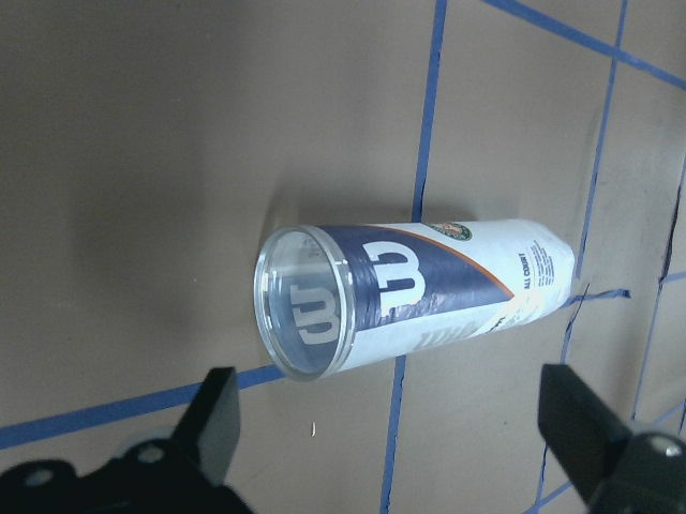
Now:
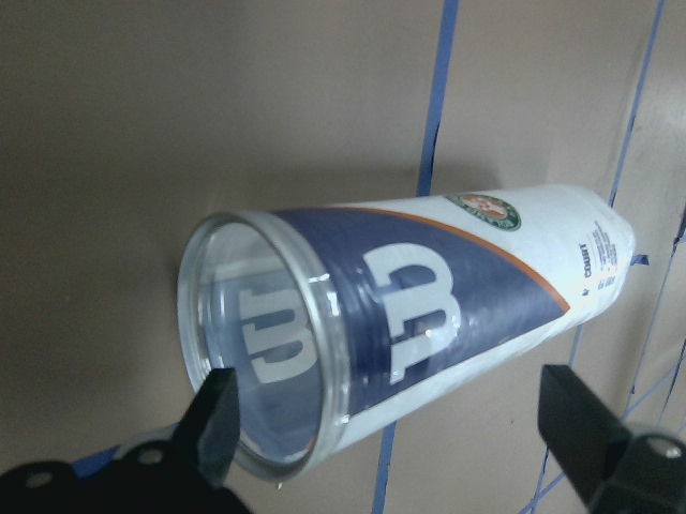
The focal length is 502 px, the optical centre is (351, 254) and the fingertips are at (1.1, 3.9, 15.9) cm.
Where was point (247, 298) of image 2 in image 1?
[295, 291]
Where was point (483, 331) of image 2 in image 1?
[443, 298]
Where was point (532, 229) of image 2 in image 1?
[480, 241]
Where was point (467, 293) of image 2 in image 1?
[430, 273]
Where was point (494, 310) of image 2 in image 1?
[448, 284]
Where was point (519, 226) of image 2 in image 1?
[469, 238]
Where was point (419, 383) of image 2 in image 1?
[400, 322]
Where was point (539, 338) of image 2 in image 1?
[493, 316]
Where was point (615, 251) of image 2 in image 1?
[552, 261]
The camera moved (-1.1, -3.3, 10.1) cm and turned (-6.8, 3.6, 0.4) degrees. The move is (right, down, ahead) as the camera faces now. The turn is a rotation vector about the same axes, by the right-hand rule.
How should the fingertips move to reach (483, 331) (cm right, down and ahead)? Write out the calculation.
In image 1: (443, 298)
Lens distortion: small
With the camera's turn undone = (443, 298) rotated by (6.8, -3.6, -0.4) degrees = (411, 238)
Shift in y = 238 − 331 = -93 px
Pixels from centre = 238 − 254 = -16 px
Depth = (focal length × move down − pixels from centre × move ahead) ÷ shift = (502 × (-3.3) − (-16) × 10.1) ÷ (-93) = (-1656.6 − (-161.6)) ÷ (-93) = -1495 ÷ (-93) = 16.1 cm
Right of the camera = (x − centre x) × depth ÷ focal length = (483 − 351) × 16.1 ÷ 502 = 4.2 cm
Down from the camera = (y − centre y) × depth ÷ focal length = (331 − 254) × 16.1 ÷ 502 = 2.5 cm
Offset = (right, down, depth) − fingertips = (4.2, 2.5, 16.1) − (1.1, 3.9, 15.9) = (3.1, -1.4, 0.2) cm
Between the fingers? maybe
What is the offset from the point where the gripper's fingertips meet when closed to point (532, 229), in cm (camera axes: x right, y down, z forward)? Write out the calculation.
In image 1: (480, 241)
Lens distortion: small
With the camera's turn undone = (480, 241) rotated by (6.8, -3.6, -0.4) degrees = (448, 181)
Shift in x = 448 − 532 = -84 px
Pixels from centre = 448 − 351 = 97 px
Depth = (focal length × move right − pixels from centre × move ahead) ÷ shift = (502 × (-1.1) − 97 × 10.1) ÷ (-84) = (-552.2 − 979.7) ÷ (-84) = -1531.9 ÷ (-84) = 18.2 cm
Right of the camera = (x − centre x) × depth ÷ focal length = (532 − 351) × 18.2 ÷ 502 = 6.6 cm
Down from the camera = (y − centre y) × depth ÷ focal length = (229 − 254) × 18.2 ÷ 502 = -0.9 cm
Offset = (right, down, depth) − fingertips = (6.6, -0.9, 18.2) − (1.1, 3.9, 15.9) = (5.5, -4.8, 2.3) cm
Between the fingers? no
